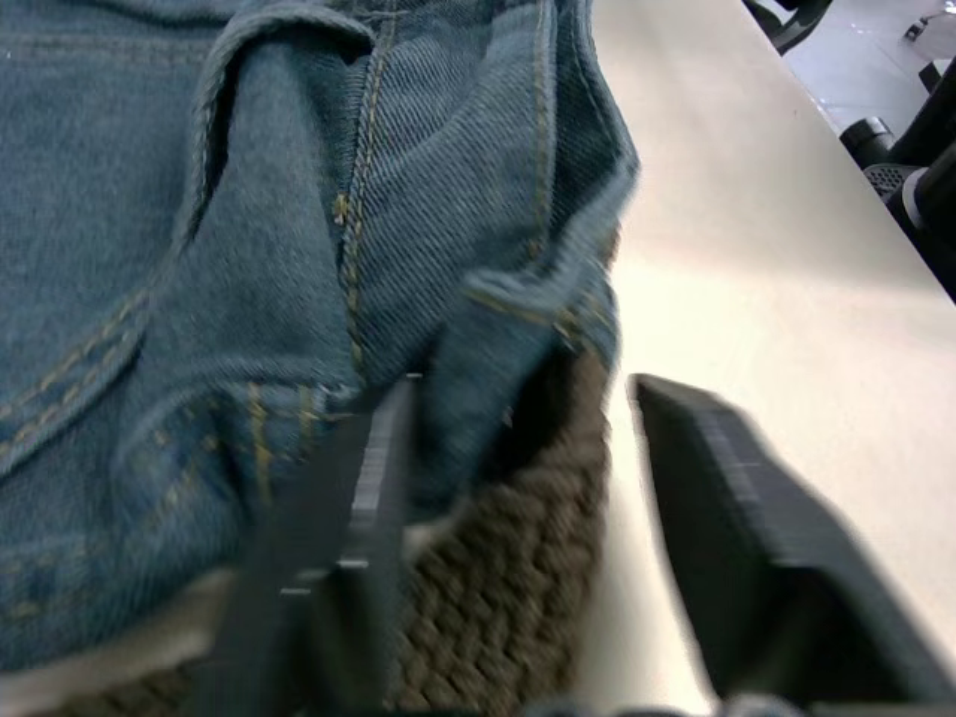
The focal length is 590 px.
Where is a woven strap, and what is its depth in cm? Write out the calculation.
Position in the image: (502, 586)
Edges: (458, 522), (599, 554)
Size in the image = √((599 − 458)² + (554 − 522)²) = 145 px
True size ≈ 2.1 cm
Distance from the camera = focal length × true size / size in the image = 590 × 2.1 / 145 = 8.5 cm
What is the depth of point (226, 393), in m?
0.09
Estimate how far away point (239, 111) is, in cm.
11.0
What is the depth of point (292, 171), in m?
0.10
